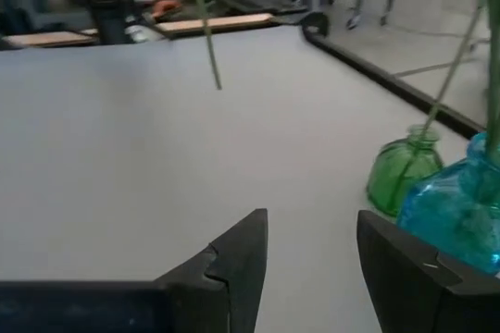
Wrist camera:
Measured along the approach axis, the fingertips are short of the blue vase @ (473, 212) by 5.3 cm.
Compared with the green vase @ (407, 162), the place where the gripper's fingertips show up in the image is lower.
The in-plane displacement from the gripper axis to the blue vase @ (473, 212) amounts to 9.6 cm to the right and 2.7 cm down.
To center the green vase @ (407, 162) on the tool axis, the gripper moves 9.7 cm to the right and 3.3 cm down.
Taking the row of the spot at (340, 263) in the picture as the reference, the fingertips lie above it.
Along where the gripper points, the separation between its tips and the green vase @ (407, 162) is 15.4 cm.
